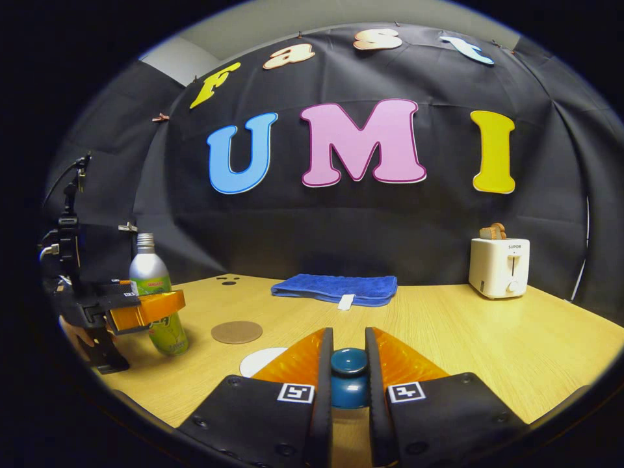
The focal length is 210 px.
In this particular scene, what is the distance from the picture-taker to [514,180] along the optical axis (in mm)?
391

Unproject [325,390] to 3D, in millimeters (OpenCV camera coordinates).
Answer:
(2, 76, 65)

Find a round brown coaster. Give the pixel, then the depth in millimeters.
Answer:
(236, 331), 330 millimeters

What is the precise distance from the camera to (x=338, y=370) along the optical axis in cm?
8.8

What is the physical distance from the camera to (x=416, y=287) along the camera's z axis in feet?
1.87

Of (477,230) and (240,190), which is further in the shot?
(240,190)

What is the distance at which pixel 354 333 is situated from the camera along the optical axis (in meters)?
0.33

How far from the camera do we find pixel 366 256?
0.64 metres

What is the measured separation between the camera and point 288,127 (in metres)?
0.63

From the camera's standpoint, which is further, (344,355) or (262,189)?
(262,189)

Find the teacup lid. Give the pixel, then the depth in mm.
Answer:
(348, 368), 89 mm

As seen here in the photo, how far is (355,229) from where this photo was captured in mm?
629

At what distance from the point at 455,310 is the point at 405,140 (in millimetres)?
535

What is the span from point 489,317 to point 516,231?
401 mm

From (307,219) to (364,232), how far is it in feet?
0.63

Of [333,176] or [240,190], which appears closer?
[333,176]

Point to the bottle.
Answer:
(167, 335)

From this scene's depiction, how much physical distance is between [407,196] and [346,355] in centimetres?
55.5

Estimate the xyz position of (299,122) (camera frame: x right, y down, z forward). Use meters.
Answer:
(-0.059, -0.425, 0.611)

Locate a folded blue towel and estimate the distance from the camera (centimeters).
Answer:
(335, 288), 56.8 centimeters

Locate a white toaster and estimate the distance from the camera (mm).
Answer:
[500, 266], 333 mm

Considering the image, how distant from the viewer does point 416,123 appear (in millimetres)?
480
